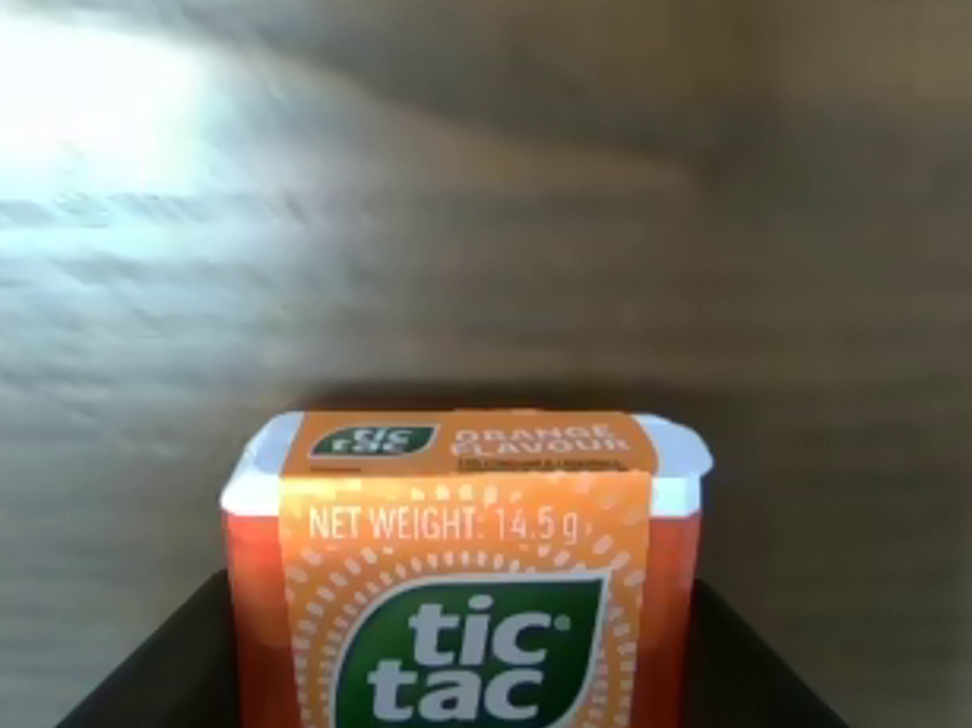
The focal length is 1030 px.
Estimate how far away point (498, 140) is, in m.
0.10
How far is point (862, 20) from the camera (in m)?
0.10
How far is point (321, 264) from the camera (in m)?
0.10
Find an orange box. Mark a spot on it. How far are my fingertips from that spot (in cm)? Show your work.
Where the fingertips would meet: at (442, 645), depth ≈ 9.6 cm
Orange box: at (457, 542), depth ≈ 7.7 cm
Ahead = object depth - fingertip depth = 7.7 - 9.6 = -1.9 cm
Right of the fingertips ≈ 0.1 cm
Down from the fingertips ≈ -1.5 cm
Total distance = √(ahead² + right² + down²) = √((-1.9)² + 0.1² + (-1.5)²) = 2.4 cm
